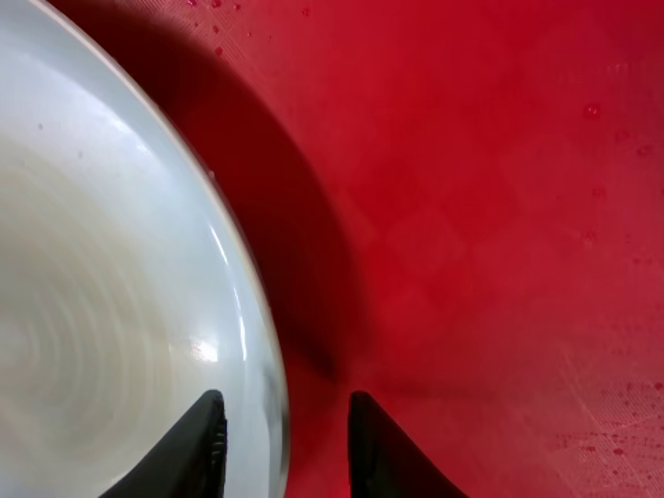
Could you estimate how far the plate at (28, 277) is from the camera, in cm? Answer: 10.5 centimetres
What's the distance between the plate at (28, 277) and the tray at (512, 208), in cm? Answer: 11.3 centimetres
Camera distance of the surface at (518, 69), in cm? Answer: 8.4 centimetres
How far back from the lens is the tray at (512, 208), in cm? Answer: 9.2 centimetres
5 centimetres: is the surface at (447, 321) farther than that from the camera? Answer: yes
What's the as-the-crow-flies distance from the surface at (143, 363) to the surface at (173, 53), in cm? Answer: 7.3 centimetres
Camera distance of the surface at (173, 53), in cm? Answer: 9.2 centimetres
